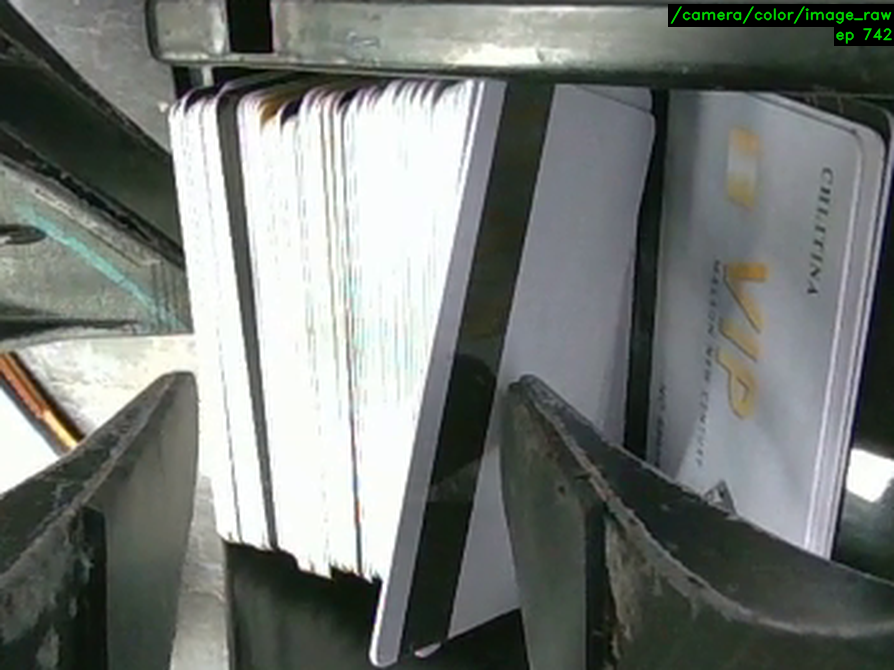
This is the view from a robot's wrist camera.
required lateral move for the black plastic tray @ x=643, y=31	right
